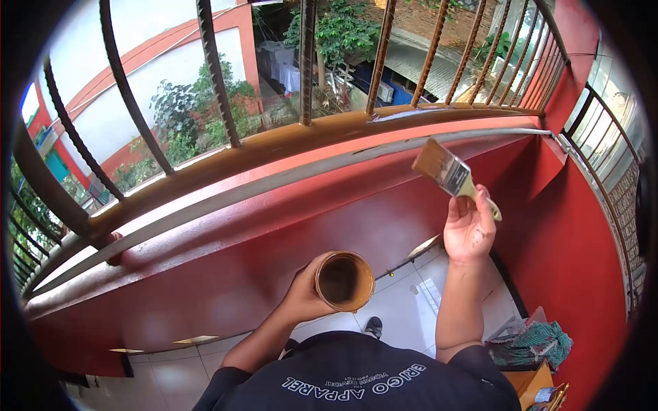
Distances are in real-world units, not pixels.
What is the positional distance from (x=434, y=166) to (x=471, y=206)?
125mm

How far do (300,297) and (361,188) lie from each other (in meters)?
0.20

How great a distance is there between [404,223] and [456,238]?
1.39m

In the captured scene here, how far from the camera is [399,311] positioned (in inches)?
52.91

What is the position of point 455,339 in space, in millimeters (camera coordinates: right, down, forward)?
(232, 241, 285)

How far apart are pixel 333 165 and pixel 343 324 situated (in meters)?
1.27

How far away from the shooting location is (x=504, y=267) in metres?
1.27

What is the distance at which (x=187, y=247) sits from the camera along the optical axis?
0.852 ft

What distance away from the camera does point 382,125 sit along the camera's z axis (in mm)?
296

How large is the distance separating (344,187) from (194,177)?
0.726ft

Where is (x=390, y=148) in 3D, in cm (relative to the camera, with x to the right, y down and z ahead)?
(10.5, -10.7, 34.6)

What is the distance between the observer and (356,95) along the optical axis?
6.01 m

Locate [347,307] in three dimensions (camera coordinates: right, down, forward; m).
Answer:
(0.025, 0.137, 0.272)

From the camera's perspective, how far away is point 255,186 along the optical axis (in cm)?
27.9

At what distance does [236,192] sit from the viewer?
0.27 m

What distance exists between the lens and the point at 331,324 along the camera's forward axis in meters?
1.28

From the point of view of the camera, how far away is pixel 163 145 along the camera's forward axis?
4.15 metres
